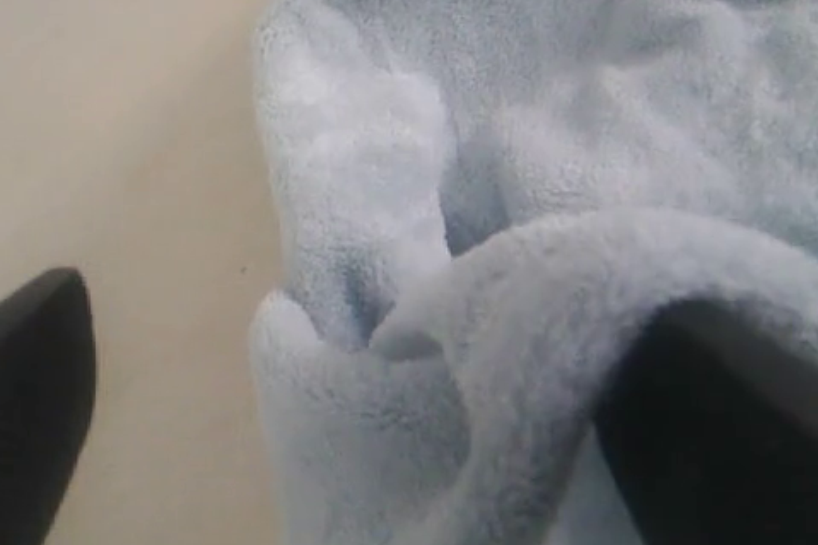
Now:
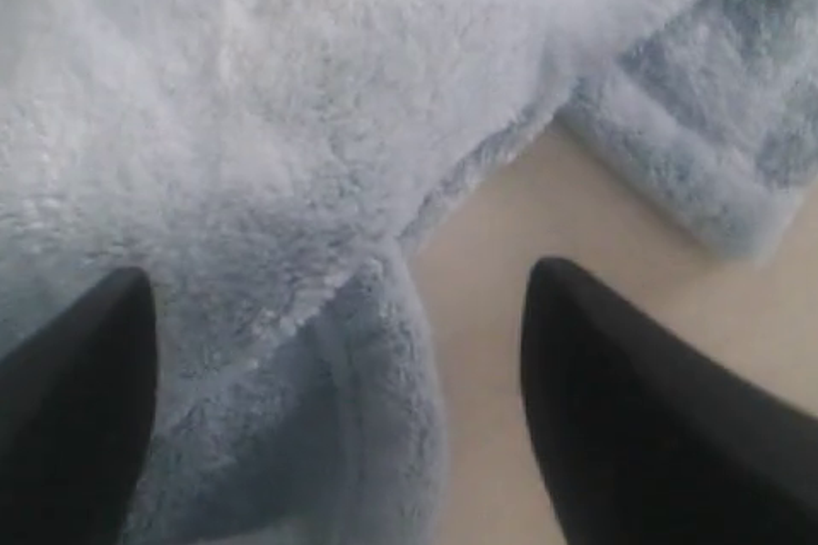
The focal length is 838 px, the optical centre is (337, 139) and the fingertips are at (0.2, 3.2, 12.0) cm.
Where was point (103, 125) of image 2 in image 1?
[661, 171]
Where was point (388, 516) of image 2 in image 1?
out of view
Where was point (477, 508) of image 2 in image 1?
out of view
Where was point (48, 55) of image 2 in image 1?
[617, 135]
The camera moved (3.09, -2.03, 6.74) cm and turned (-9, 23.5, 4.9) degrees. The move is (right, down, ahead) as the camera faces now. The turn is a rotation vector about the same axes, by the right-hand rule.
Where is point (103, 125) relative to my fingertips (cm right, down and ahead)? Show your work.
Same point in image 1: (661, 171)
Lens distortion: small
Without the rotation = (661, 171) rotated by (9, -23.5, -4.9) degrees = (299, 28)
Shift in x = 299 − 103 = 196 px
Pixels from centre = 299 − 337 = -38 px
Depth = (focal length × move right − pixels from centre × move ahead) ÷ shift = (838 × 3.09 − (-38) × 6.74) ÷ 196 = (2589.42 − (-256.12)) ÷ 196 = 2845.54 ÷ 196 = 14.5 cm
Right of the camera = (x − centre x) × depth ÷ focal length = (103 − 337) × 14.5 ÷ 838 = -4.0 cm
Down from the camera = (y − centre y) × depth ÷ focal length = (125 − 139) × 14.5 ÷ 838 = -0.2 cm
From the fingertips = (right, down, depth) − fingertips = (-4.0, -0.2, 14.5) − (0.2, 3.2, 12.0) = (-4.2, -3.4, 2.5) cm
Would closing now pinch that exact spot? no
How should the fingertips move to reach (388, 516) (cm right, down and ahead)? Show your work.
Same point in image 1: out of view, so can't triangulate
Estimated depth ≈ 16.6 cm
Right of the camera = (x − centre x) × depth ÷ focal length = (388 − 337) × 16.6 ÷ 838 = 1.0 cm
Down from the camera = (y − centre y) × depth ÷ focal length = (516 − 139) × 16.6 ÷ 838 = 7.5 cm
From the fingertips = (right, down, depth) − fingertips = (1.0, 7.5, 16.6) − (0.2, 3.2, 12.0) = (0.8, 4.3, 4.6) cm
Would closing now pinch that exact spot? no
